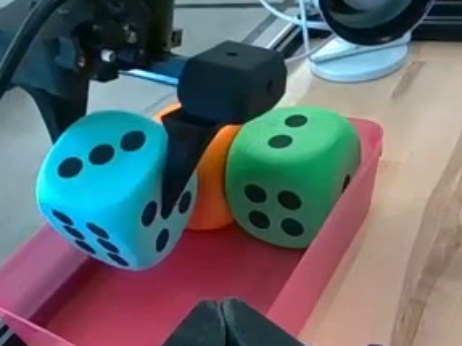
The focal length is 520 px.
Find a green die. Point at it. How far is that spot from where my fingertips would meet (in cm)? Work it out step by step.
Where the fingertips would meet: pixel (221, 318), depth ≈ 11.0 cm
Green die: pixel (295, 152), depth ≈ 34.9 cm
Ahead = object depth - fingertip depth = 34.9 - 11.0 = 23.9 cm
Right of the fingertips ≈ 7.1 cm
Down from the fingertips ≈ -6.9 cm
Distance = √(ahead² + right² + down²) = √(23.9² + 7.1² + (-6.9)²) = 25.9 cm
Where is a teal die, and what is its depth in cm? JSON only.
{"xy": [99, 179], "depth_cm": 30.0}
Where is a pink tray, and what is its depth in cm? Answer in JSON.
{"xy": [95, 313], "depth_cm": 39.1}
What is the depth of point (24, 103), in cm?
291.4
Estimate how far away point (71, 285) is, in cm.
40.7
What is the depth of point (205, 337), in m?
0.085
